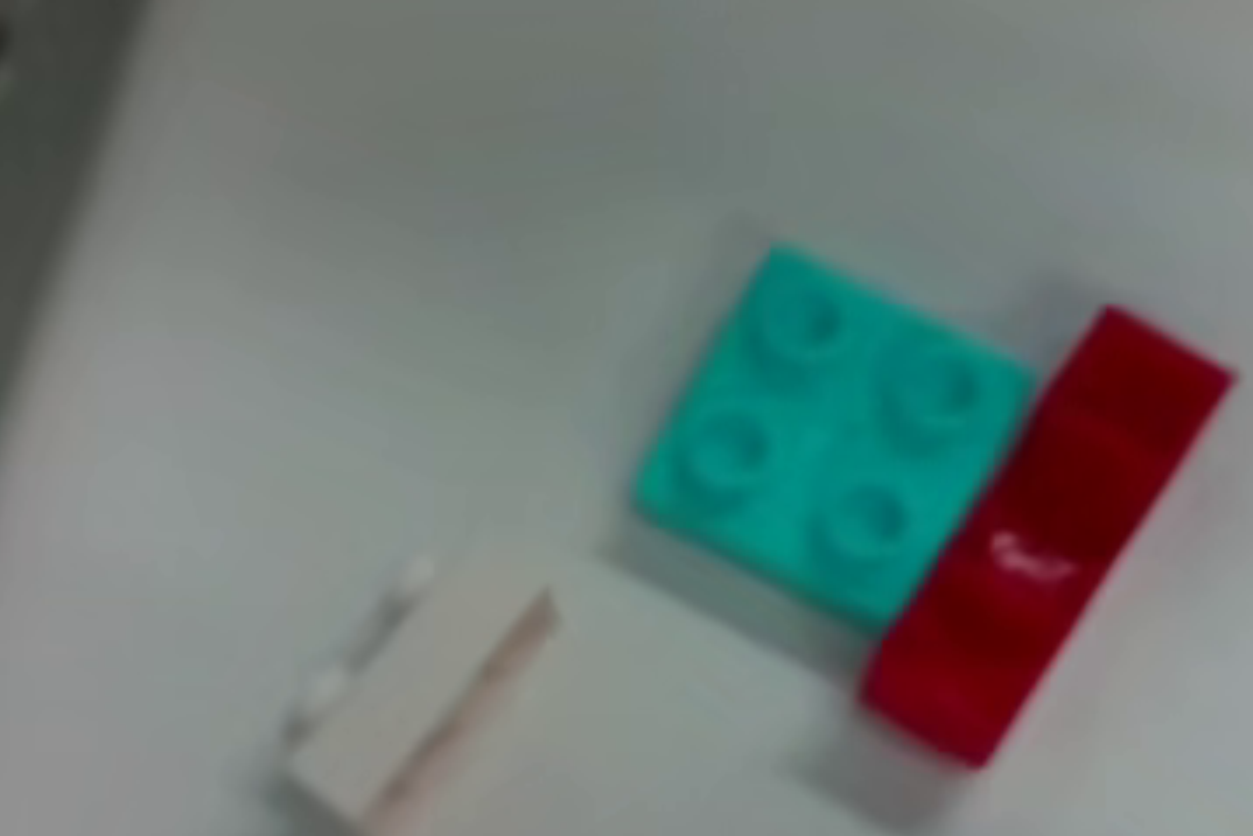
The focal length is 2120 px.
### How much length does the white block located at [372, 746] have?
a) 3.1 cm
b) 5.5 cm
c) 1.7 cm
a)

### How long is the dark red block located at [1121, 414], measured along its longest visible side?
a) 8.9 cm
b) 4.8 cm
b)

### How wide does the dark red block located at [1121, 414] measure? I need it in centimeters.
1.4 cm

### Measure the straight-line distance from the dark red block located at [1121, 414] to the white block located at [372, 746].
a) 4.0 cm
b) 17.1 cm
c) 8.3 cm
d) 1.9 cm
c)

